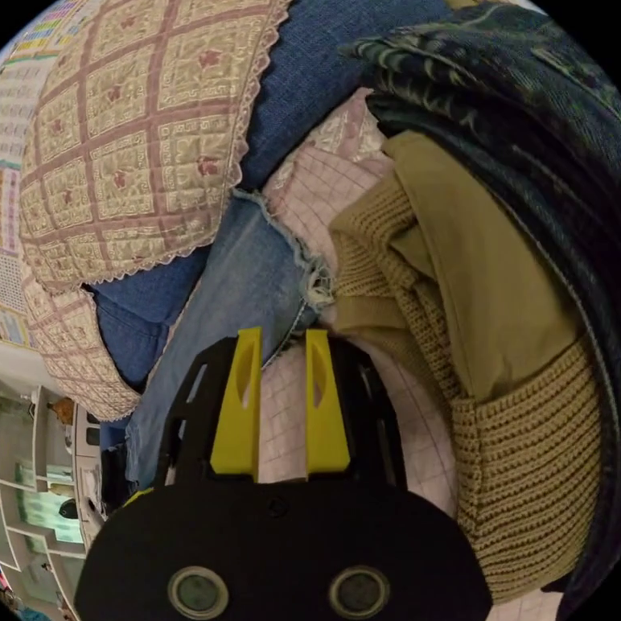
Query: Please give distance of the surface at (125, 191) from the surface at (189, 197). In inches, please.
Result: 6.2 inches
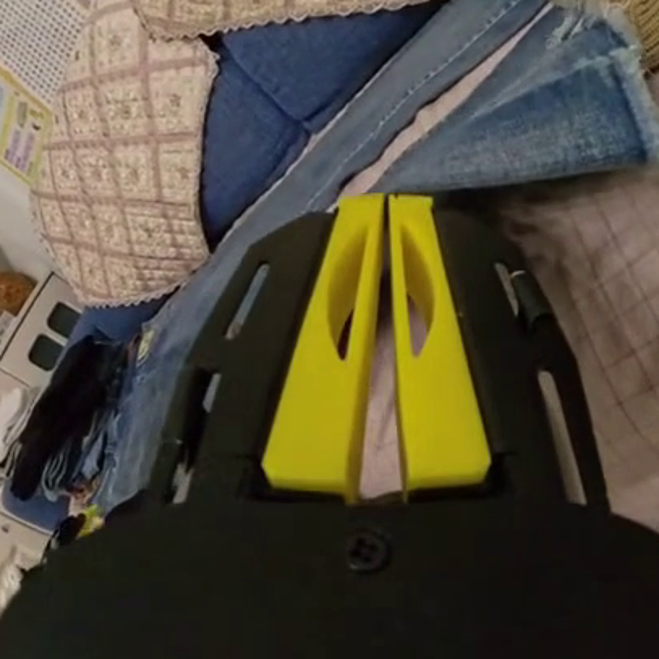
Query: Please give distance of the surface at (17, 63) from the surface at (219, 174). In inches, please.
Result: 59.5 inches
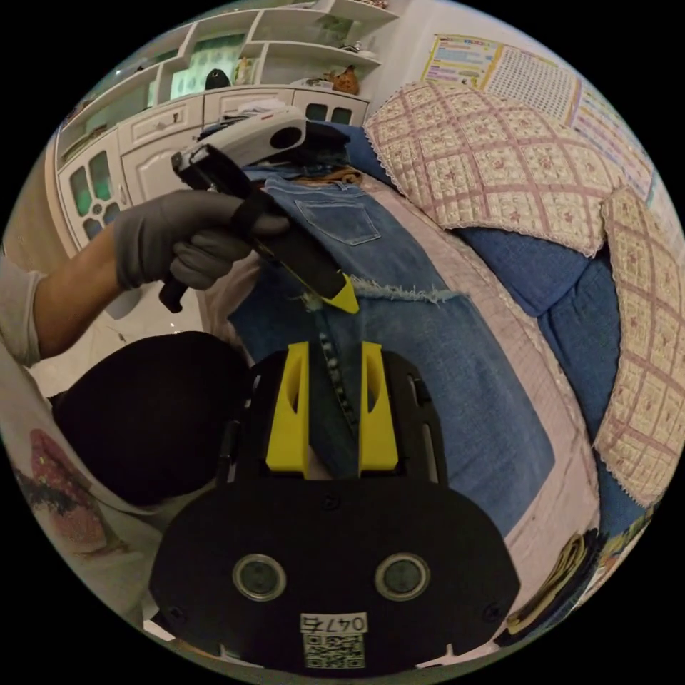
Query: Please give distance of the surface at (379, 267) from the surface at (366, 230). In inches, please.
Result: 6.1 inches
